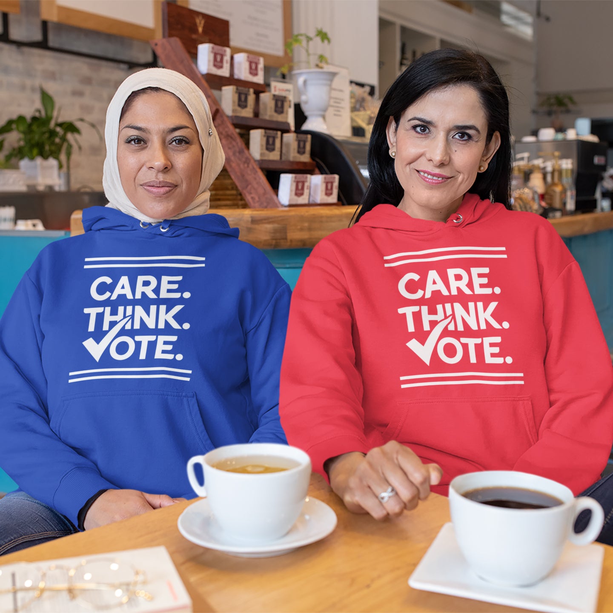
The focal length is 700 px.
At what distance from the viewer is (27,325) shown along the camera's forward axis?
130cm

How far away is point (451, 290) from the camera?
46.6 inches

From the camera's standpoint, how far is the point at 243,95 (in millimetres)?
2234

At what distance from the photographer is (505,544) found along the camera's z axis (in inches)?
22.4

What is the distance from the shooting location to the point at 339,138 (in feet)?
8.66

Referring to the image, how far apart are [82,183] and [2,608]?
16.1ft

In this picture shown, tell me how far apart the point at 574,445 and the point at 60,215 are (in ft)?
11.7

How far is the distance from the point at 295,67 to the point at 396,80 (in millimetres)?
4690

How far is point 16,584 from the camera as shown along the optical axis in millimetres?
570

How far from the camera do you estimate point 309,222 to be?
1.85 meters

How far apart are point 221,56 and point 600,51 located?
10.2 meters

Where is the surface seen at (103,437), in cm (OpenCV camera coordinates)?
(-36, 23, 123)

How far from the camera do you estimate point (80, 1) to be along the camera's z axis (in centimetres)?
418

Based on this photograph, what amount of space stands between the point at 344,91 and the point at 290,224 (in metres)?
1.48

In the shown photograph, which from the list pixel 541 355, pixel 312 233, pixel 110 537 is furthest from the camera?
pixel 312 233

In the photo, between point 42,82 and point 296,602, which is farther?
point 42,82

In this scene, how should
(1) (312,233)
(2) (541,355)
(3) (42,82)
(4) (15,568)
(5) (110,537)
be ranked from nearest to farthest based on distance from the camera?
(4) (15,568), (5) (110,537), (2) (541,355), (1) (312,233), (3) (42,82)

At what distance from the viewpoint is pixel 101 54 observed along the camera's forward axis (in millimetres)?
5086

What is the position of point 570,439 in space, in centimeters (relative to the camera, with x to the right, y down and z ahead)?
(41, 21, 110)

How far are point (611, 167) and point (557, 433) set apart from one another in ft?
37.4

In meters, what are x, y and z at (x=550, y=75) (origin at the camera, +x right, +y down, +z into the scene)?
(4.00, -3.80, 11.55)

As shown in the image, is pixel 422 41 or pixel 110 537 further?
pixel 422 41

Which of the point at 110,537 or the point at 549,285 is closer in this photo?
the point at 110,537
